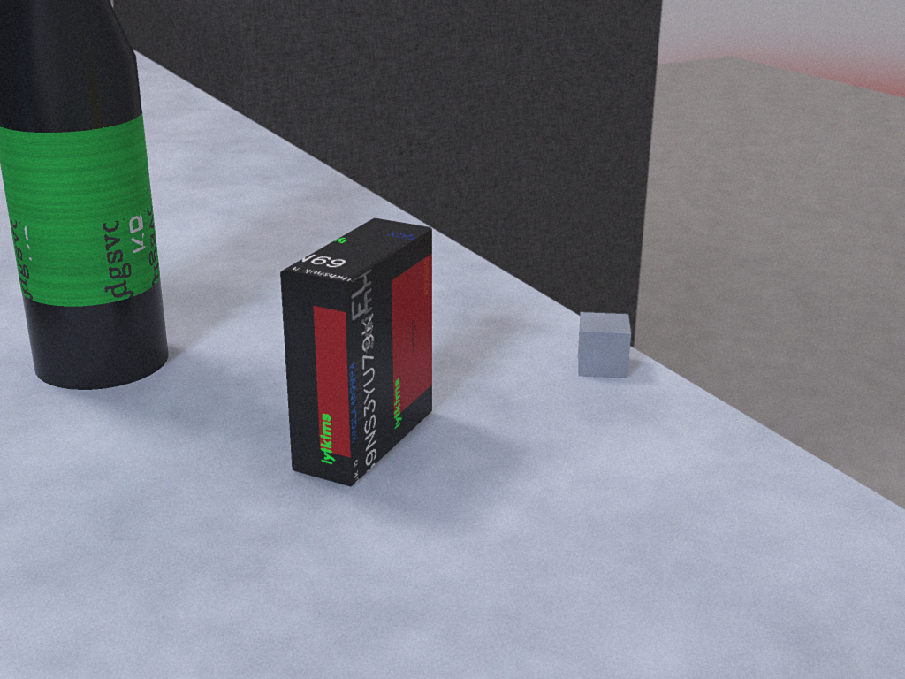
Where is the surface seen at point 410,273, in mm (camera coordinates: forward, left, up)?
(433, 16, 25)

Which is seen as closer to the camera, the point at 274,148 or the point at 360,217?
the point at 360,217

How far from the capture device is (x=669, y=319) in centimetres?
282.1

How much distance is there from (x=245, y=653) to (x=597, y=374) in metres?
0.228

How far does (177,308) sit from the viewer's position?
0.578m

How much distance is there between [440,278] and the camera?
2.032 ft

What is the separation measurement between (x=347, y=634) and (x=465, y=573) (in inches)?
1.90

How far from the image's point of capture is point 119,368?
49.5cm

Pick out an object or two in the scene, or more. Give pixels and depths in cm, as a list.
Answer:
- cube [604, 345]: 50.3 cm

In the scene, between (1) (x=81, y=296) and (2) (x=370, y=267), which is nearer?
(2) (x=370, y=267)

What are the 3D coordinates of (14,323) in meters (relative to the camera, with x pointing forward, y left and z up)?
(0.559, 0.219, 0.008)

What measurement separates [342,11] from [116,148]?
34.88 inches

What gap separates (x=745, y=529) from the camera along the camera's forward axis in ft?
1.312

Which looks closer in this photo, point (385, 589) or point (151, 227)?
point (385, 589)

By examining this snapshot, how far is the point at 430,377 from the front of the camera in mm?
469

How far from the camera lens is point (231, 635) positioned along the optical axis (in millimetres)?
345

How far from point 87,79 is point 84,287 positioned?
0.288 feet

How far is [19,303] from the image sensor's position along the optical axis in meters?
0.582
